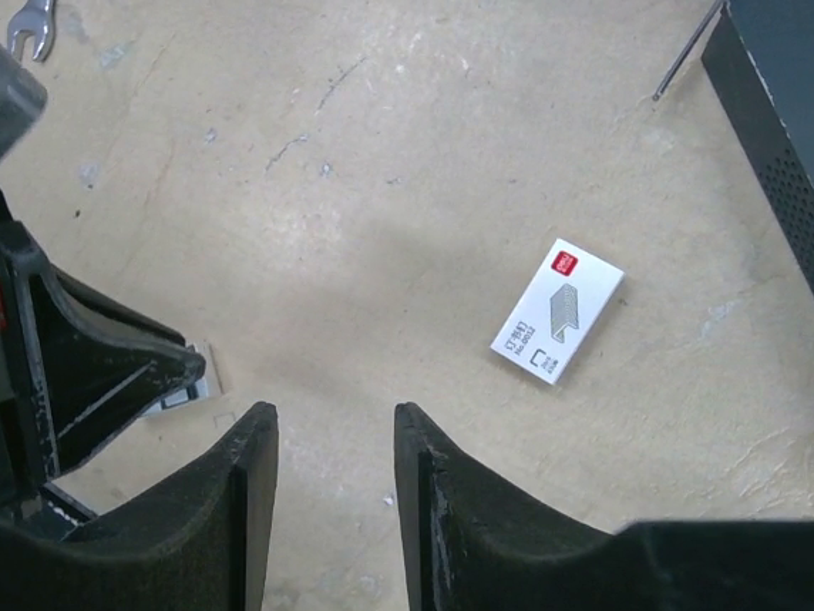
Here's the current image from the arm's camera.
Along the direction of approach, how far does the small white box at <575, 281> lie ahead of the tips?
Approximately 10 cm.
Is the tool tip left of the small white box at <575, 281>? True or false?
True
